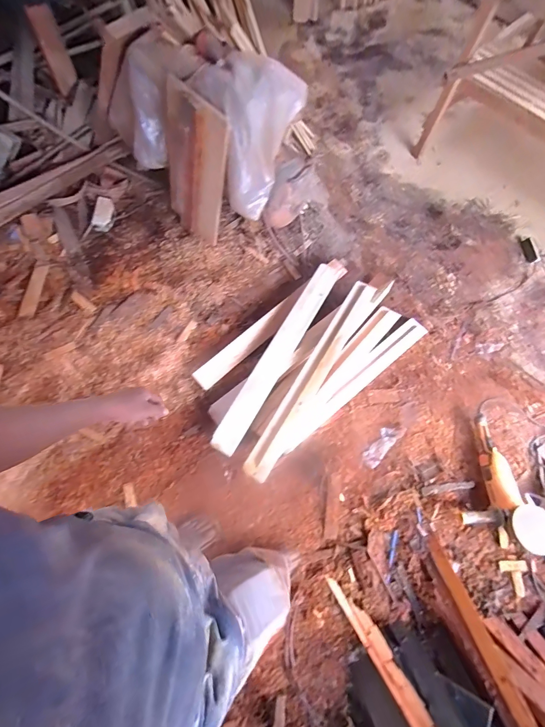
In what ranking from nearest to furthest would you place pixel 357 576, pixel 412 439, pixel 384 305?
pixel 357 576 → pixel 412 439 → pixel 384 305

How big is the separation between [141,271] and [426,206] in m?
1.534

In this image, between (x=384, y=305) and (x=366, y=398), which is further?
(x=384, y=305)

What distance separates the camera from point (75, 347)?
1.507m

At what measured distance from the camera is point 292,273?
1701 mm

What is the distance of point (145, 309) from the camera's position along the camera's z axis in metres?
1.595

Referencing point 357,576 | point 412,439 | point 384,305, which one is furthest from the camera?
point 384,305

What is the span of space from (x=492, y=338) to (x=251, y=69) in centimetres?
150.4

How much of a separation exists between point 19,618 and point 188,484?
1.179 meters

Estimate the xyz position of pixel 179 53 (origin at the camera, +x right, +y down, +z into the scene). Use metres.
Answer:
(-0.339, -1.128, 1.275)

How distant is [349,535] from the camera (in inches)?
49.25

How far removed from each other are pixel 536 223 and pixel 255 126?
5.405 ft

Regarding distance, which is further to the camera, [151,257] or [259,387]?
[151,257]

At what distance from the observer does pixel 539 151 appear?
178.1 centimetres

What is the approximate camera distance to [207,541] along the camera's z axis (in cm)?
120.6

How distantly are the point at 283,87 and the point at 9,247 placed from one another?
4.600 feet

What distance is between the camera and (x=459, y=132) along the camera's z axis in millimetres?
1840

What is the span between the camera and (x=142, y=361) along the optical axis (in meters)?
1.494

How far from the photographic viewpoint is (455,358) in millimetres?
1589

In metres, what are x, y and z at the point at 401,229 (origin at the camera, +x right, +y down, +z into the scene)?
(0.674, -0.697, 1.827)

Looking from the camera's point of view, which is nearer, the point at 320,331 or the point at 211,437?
the point at 211,437

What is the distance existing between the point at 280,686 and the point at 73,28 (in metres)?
3.089

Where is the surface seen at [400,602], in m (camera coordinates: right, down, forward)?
(0.440, 0.818, 1.199)
